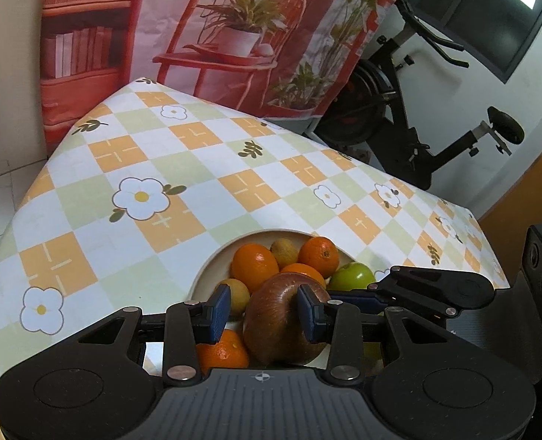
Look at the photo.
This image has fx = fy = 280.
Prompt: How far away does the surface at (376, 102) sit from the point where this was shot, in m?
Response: Roughly 1.206 m.

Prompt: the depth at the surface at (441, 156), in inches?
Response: Maybe 43.5 in.

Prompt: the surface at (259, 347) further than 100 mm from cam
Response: yes

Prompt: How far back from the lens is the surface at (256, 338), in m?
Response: It's about 0.146 m away.

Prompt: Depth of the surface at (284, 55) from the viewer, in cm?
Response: The surface at (284, 55) sits about 84.1 cm away.

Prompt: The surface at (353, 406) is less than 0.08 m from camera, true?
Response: yes

